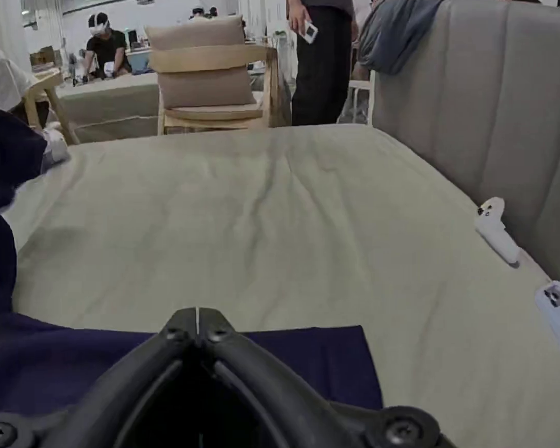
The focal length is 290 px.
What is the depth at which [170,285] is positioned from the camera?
0.334 metres

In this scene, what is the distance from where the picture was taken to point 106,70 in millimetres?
2082

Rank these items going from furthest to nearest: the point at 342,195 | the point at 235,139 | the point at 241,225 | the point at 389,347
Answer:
1. the point at 235,139
2. the point at 342,195
3. the point at 241,225
4. the point at 389,347

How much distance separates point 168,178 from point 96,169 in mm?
204

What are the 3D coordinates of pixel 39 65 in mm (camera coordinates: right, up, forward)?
(-4807, 3256, 3956)

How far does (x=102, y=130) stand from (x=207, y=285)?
5.990ft

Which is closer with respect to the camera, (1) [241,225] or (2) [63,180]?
(1) [241,225]

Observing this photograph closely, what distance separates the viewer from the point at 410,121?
2.264 ft

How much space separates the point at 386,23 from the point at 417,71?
13.4cm

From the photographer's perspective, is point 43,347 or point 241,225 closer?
point 43,347

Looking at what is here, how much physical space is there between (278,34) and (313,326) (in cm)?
472.2

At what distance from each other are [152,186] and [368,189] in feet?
1.368

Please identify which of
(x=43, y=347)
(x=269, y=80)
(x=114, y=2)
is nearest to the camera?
(x=43, y=347)

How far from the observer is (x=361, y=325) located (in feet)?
1.017

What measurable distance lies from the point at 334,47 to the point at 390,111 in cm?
67.3

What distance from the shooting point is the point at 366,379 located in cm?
24.3

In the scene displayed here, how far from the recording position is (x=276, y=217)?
1.522 ft

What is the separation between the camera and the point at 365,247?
1.363 feet

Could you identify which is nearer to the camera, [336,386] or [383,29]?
[336,386]

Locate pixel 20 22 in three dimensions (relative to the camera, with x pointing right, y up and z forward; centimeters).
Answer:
(-288.5, 234.3, 186.2)

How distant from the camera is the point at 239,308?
31.9cm

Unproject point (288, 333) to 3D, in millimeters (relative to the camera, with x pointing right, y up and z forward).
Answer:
(12, -106, 278)

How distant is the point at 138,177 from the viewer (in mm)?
556
